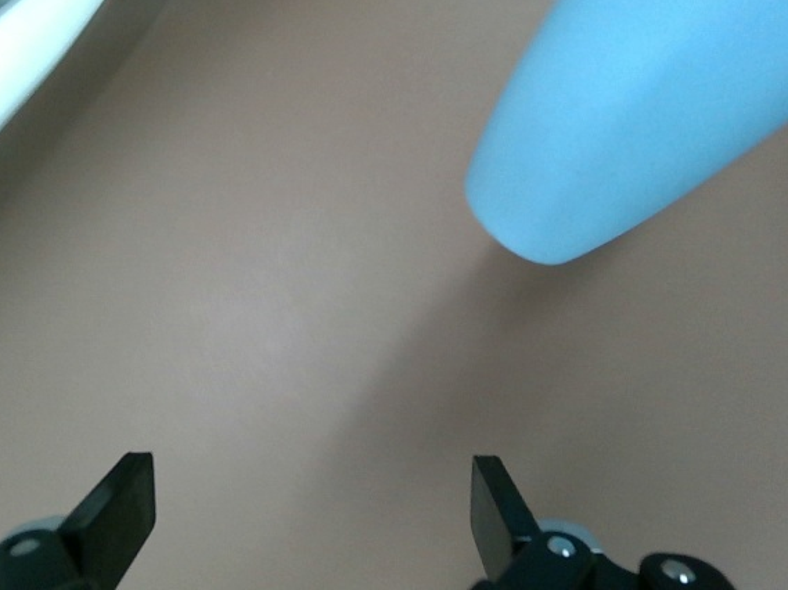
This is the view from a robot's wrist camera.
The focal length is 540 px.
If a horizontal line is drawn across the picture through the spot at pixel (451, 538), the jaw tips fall above it.
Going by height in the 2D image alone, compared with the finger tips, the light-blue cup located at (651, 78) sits higher.
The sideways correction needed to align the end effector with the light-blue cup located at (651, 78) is 106 mm right.
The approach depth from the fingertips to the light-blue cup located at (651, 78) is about 14 mm.
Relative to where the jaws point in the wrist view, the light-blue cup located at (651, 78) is 120 mm up.
